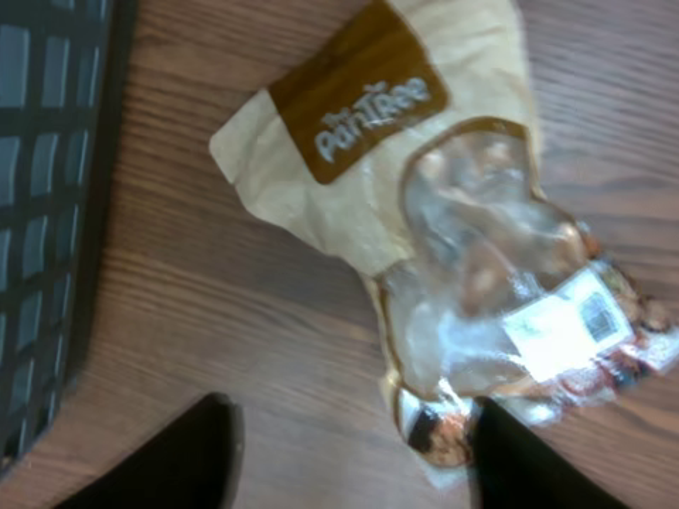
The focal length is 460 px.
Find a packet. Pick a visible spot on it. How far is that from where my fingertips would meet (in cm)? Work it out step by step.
Where the fingertips would meet: pixel (345, 418), depth ≈ 9.5 cm
Packet: pixel (374, 154), depth ≈ 19.3 cm
Ahead = object depth - fingertip depth = 19.3 - 9.5 = 9.8 cm
Right of the fingertips ≈ 1.1 cm
Down from the fingertips ≈ -7.6 cm
Total distance = √(ahead² + right² + down²) = √(9.8² + 1.1² + (-7.6)²) = 12.5 cm
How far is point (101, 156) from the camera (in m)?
0.229
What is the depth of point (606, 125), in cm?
22.1
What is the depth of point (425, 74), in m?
0.191
